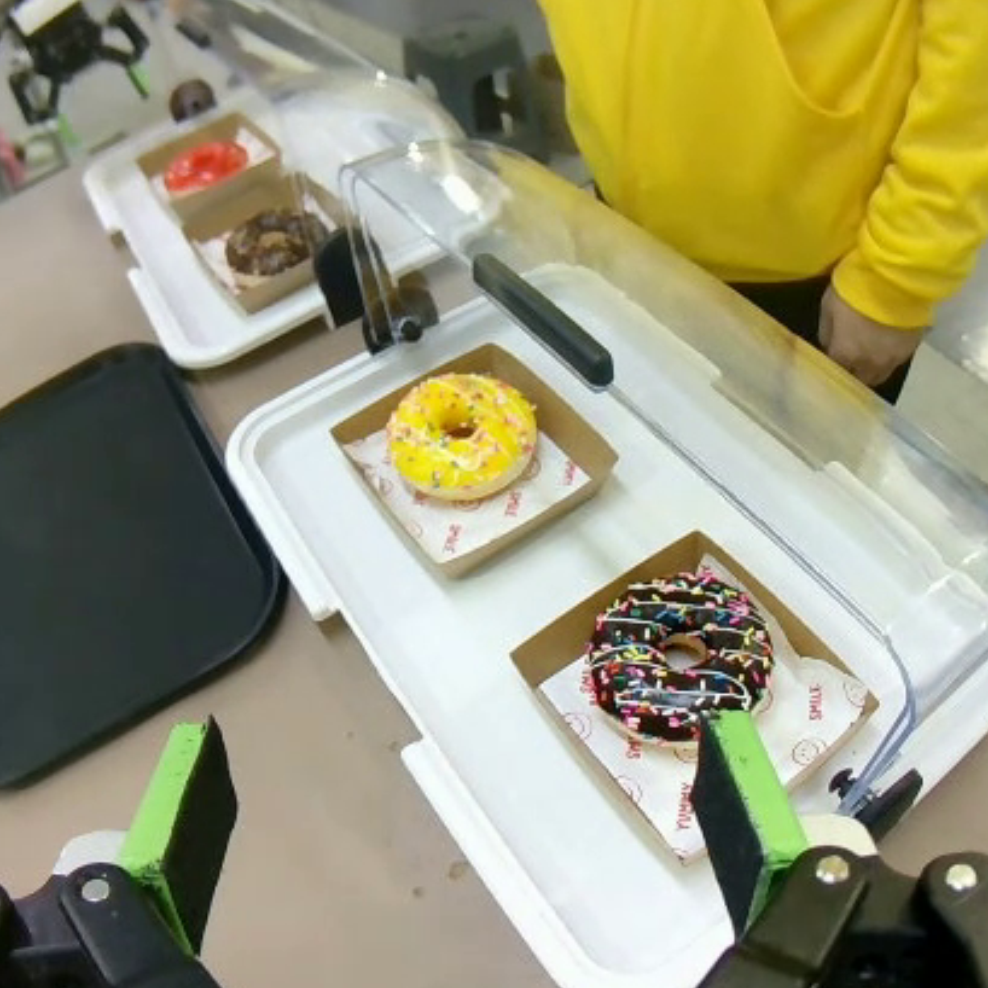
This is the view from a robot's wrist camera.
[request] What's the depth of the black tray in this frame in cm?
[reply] Estimated at 58.7 cm.
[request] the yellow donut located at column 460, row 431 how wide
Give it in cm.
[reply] Just about 9.3 cm.
